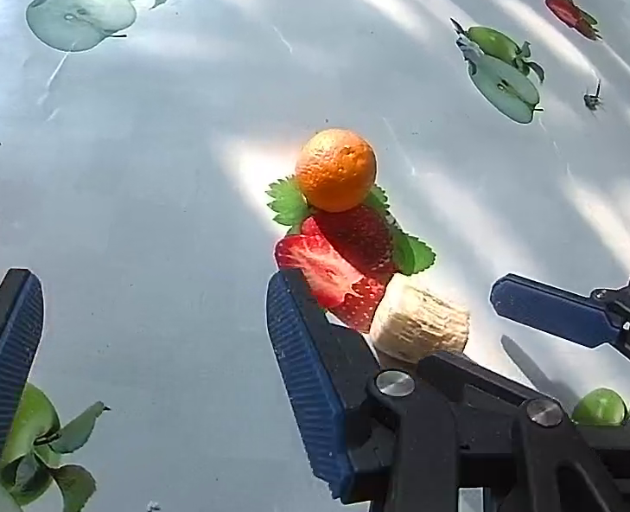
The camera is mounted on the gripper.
In camera coordinates, the point at 395,23 has a depth of 318 mm.
In camera coordinates, the point at 177,400 has a depth of 179 mm.
In camera coordinates, the point at 183,265 has a depth of 201 mm.
In camera coordinates, the point at 79,94 has a depth of 220 mm.
In camera coordinates, the point at 365,377 has a depth of 92 mm.
